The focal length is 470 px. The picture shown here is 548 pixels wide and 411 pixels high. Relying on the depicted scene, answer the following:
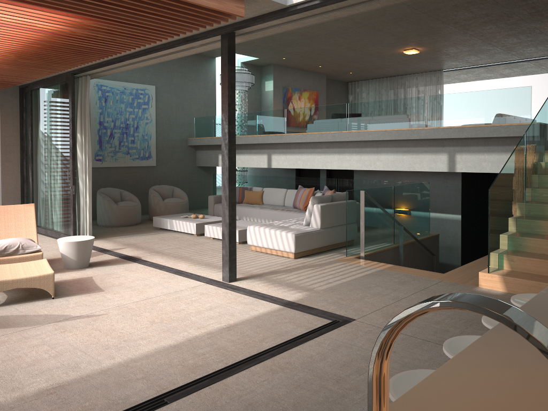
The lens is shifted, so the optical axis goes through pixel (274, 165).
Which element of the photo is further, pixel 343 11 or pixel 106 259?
pixel 106 259

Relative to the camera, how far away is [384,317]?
14.3 feet

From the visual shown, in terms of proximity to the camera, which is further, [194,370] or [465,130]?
[465,130]

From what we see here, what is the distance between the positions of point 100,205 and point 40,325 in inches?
235

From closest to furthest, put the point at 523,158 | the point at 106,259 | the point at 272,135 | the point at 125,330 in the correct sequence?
the point at 125,330
the point at 523,158
the point at 106,259
the point at 272,135

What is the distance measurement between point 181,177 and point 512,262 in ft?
29.7

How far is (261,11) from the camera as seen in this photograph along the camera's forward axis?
477cm

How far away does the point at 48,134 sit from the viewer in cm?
882

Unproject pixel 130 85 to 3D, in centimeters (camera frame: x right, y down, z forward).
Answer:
(-352, -197, 1159)

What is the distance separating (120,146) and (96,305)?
7139 millimetres

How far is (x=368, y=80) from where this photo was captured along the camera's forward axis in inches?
694

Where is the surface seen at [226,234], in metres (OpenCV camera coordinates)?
(-0.56, 0.81, 5.57)

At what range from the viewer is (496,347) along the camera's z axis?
147cm

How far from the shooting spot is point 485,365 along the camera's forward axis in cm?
134

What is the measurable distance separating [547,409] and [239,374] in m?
2.45

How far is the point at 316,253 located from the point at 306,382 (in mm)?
4075

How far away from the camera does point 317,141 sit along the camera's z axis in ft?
32.1

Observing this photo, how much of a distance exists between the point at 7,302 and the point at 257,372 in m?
3.12

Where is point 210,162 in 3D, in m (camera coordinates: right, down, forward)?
(-1.70, -0.09, 12.68)

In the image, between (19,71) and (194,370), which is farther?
(19,71)

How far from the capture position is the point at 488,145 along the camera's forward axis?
7712mm

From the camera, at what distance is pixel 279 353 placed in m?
3.57

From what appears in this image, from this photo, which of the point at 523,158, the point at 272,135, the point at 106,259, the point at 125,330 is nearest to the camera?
the point at 125,330
